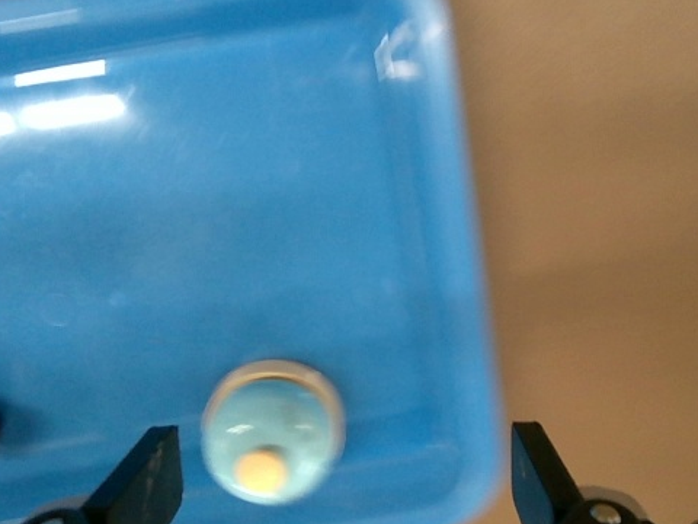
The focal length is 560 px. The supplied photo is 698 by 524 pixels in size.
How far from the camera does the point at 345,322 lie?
0.276 m

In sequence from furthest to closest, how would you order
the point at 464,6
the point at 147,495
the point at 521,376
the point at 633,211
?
the point at 521,376 > the point at 633,211 > the point at 464,6 > the point at 147,495

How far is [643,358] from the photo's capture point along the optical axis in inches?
11.12

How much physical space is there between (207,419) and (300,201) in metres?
0.111

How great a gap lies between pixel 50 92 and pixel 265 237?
112 mm

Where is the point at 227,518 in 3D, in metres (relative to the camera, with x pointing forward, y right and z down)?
(0.285, -0.059, 0.125)

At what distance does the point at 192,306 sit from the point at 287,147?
0.291 feet

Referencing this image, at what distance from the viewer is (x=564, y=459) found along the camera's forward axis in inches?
11.72

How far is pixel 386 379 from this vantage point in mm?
283

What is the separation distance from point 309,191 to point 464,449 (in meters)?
0.141

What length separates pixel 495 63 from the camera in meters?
0.245

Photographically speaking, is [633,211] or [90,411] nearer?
[633,211]

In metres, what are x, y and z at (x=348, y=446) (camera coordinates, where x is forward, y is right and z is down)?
(0.293, 0.000, 0.094)

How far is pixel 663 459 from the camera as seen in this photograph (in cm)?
29.8

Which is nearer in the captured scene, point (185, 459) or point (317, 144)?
point (317, 144)

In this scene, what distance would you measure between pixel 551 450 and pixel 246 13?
0.194 metres

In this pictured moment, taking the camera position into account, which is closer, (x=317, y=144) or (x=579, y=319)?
(x=317, y=144)

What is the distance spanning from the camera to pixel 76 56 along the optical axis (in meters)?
0.240

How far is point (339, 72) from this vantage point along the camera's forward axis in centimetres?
24.4

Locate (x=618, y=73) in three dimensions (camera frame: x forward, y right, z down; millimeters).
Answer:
(246, 124, -86)

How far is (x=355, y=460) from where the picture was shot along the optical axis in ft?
0.961

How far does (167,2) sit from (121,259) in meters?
0.119

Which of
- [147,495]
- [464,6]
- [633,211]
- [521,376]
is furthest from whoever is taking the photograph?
[521,376]
